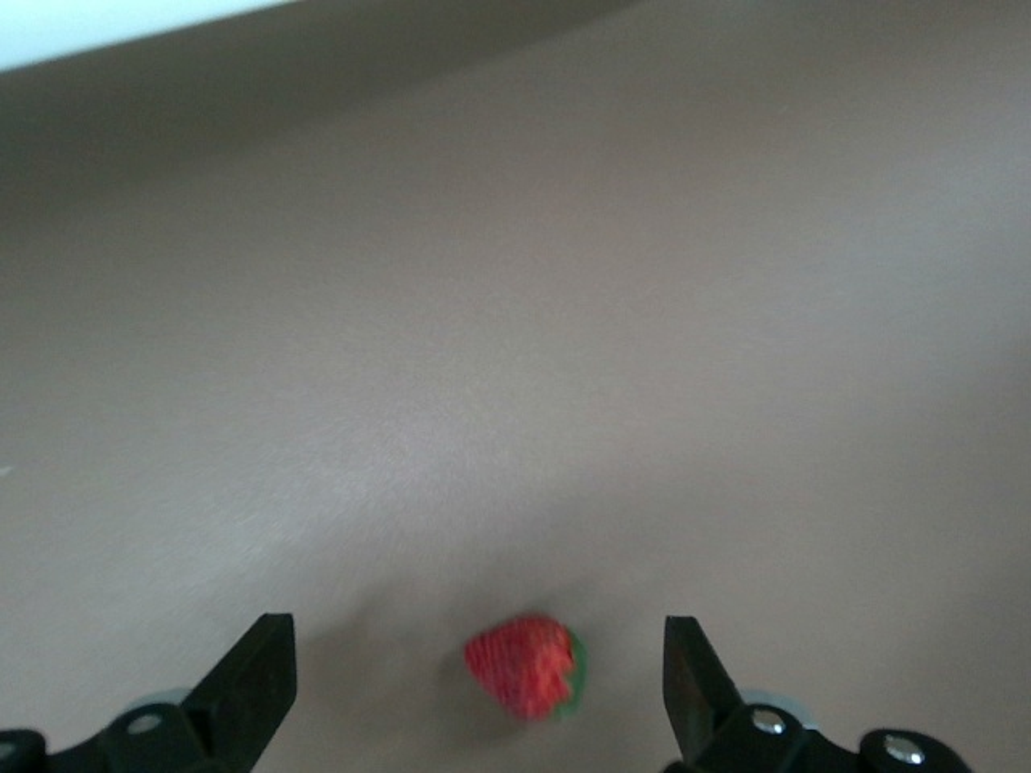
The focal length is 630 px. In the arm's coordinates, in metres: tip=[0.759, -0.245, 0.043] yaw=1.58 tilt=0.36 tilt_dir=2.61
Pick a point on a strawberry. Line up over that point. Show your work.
Strawberry: at (527, 661)
Spot straight below the gripper: (463, 607)
Gap right in the picture ~ 0.020 m
Gap up in the picture ~ -0.016 m
Picture right, in the arm's axes = (cos(yaw), sin(yaw)) = (cos(1.58), sin(1.58)) = (-0.009, 1.000)
Picture up, in the arm's axes = (-sin(yaw), cos(yaw)) = (-1.000, -0.009)
Move = gap right * picture right + gap up * picture up = 0.020 * (-0.009, 1.000) + (-0.016) * (-1.000, -0.009) = (0.016, 0.020) m
Target = tip + move = (0.759, -0.245) + (0.016, 0.020) = (0.775, -0.225) m
Distance to move = sqrt(0.016**2 + 0.020**2) = 0.026 m
Lined up to begin with (within 0.02 m)? 0.026 >= 0.02, so no
